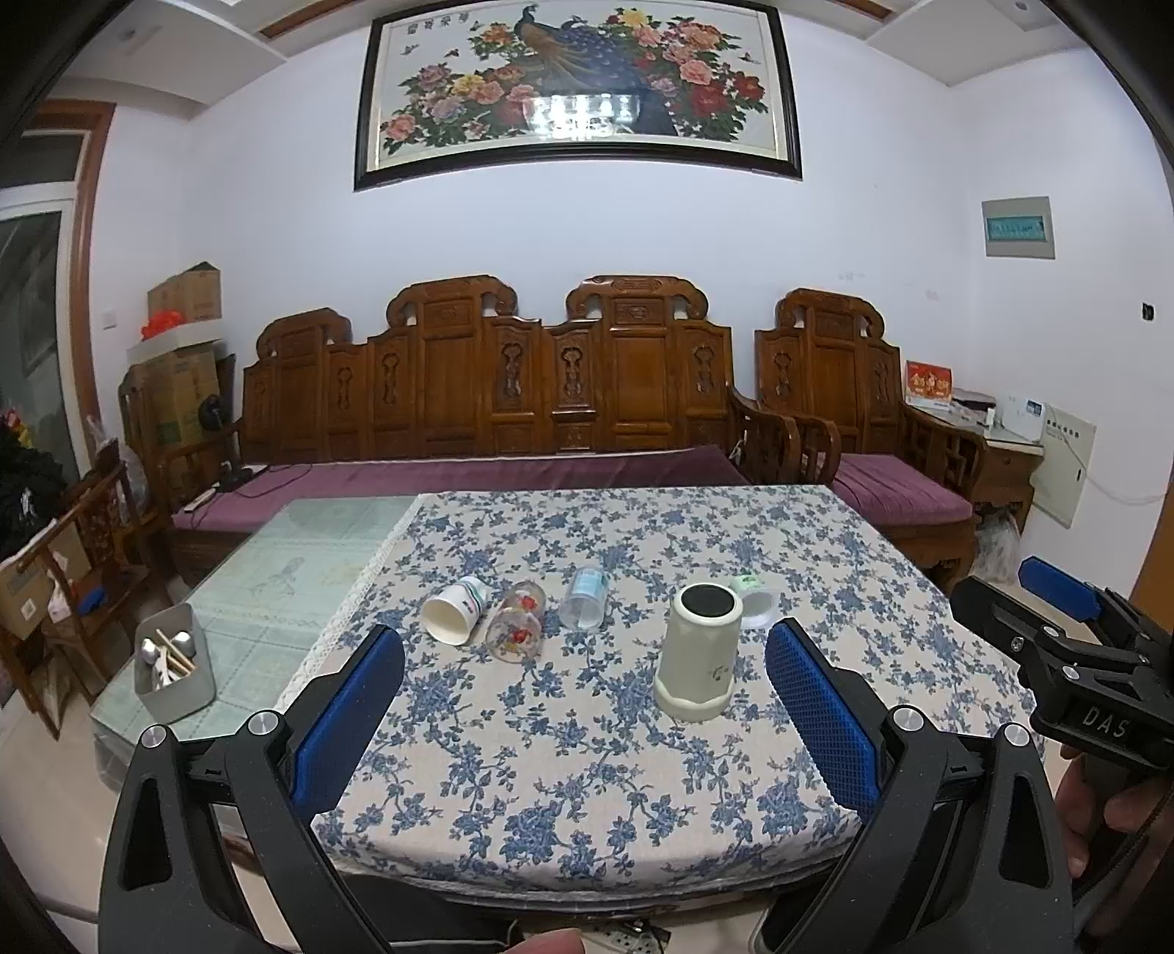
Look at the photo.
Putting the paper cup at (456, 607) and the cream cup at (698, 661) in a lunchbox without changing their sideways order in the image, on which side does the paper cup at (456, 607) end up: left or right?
left
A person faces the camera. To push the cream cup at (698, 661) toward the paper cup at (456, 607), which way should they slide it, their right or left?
right
